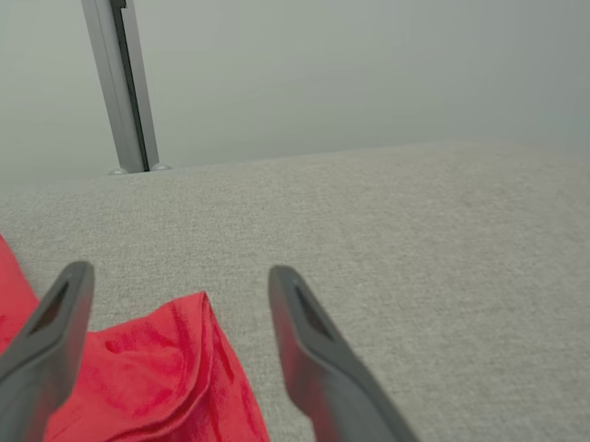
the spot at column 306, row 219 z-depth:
12.0 inches
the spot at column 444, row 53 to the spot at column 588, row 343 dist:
20.2 inches
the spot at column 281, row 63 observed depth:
24.6 inches
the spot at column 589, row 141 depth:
29.6 inches
